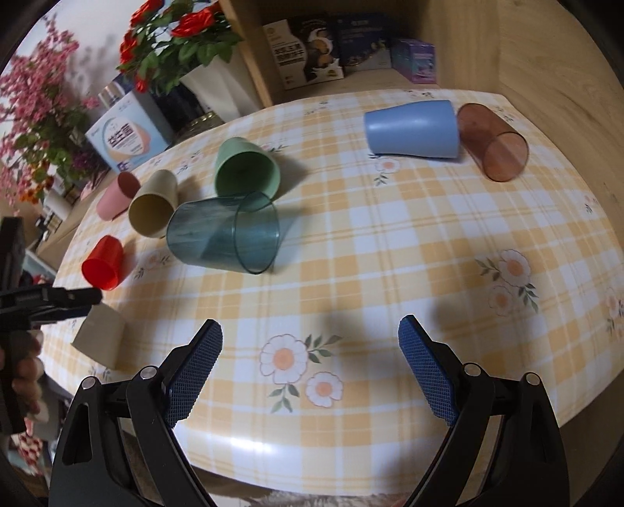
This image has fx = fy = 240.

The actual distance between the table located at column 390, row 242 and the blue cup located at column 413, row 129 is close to 132 millimetres.
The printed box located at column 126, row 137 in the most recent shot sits 517 millimetres from the camera.
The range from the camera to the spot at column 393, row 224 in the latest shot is 211 millimetres.
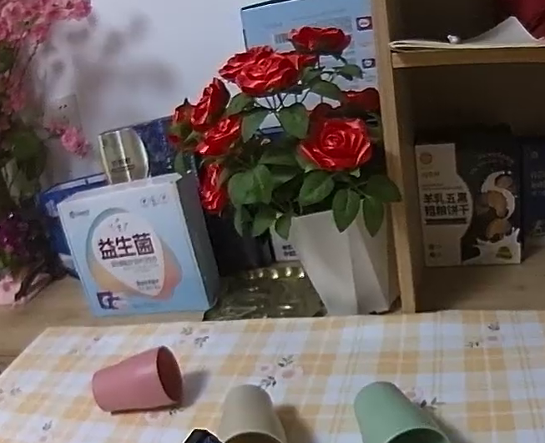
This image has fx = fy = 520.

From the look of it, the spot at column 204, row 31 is 1031 millimetres from the camera.
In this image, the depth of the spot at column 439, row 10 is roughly 836 millimetres.
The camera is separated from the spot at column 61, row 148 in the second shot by 1246 millimetres.
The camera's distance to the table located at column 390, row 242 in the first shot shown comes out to 202 millimetres.
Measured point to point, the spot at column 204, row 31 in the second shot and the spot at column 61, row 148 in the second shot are 487 millimetres apart.
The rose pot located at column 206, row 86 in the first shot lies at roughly 387 millimetres from the camera.
